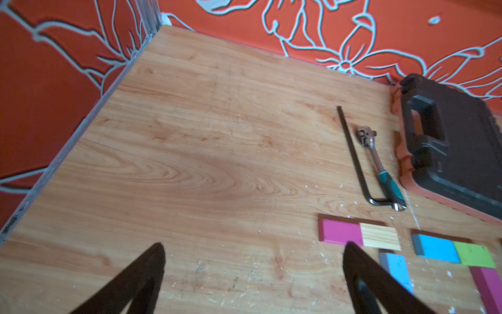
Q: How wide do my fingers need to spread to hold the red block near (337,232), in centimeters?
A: roughly 2.9cm
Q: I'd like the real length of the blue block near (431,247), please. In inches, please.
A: roughly 2.5in
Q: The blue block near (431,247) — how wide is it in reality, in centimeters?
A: roughly 3.1cm
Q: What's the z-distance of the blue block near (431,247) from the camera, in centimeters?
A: roughly 26.5cm
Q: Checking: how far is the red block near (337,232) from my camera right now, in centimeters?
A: roughly 25.1cm
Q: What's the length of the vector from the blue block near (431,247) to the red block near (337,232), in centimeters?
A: roughly 15.3cm
